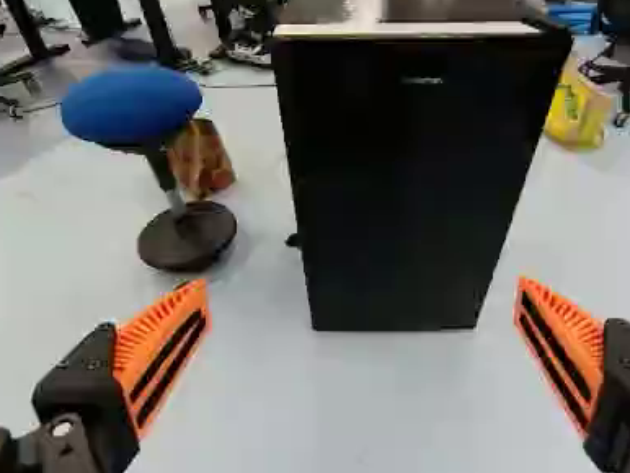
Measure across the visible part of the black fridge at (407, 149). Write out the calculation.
True size: about 44.9 cm
Edges: (286, 149), (536, 149)
Size in the image = 536 - 286 = 250 px
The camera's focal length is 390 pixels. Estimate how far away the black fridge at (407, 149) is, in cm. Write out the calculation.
Depth = focal length * true size / size in the image = 390 * 44.9 / 250 = 70.0 cm
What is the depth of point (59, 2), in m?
3.790
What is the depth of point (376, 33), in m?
0.600
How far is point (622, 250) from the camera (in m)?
1.298
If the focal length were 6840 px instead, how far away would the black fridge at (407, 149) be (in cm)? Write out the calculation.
Depth = focal length * true size / size in the image = 6840 * 44.9 / 250 = 1228.5 cm
